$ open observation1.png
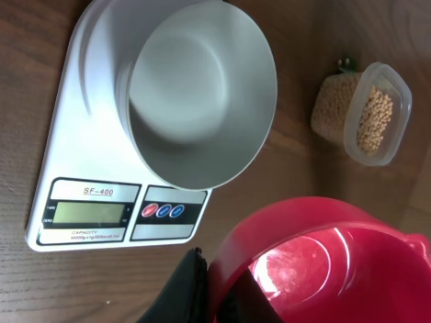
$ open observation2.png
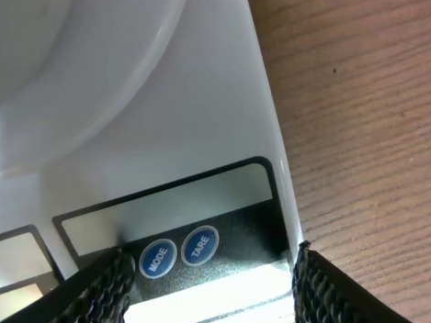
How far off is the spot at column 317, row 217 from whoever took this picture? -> 0.120 meters
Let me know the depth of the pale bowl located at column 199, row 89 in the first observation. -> 0.234 meters
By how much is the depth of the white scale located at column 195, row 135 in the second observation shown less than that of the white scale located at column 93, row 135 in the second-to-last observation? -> 0.121 meters
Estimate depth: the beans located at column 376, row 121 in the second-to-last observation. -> 0.427 meters
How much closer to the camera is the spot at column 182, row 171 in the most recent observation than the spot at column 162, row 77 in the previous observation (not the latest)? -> 0.122 meters
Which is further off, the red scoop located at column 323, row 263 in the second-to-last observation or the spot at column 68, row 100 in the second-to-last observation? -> The spot at column 68, row 100 in the second-to-last observation
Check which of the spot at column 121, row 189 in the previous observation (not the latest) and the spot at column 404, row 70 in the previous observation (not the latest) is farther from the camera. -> The spot at column 404, row 70 in the previous observation (not the latest)
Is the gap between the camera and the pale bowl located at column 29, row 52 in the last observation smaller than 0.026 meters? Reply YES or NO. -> NO
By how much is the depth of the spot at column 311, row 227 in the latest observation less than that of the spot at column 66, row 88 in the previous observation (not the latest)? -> 0.071 meters
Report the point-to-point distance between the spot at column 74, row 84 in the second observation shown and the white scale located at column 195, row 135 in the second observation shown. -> 0.034 meters
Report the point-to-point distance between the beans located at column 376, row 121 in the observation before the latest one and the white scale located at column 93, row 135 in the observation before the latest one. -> 0.386 meters
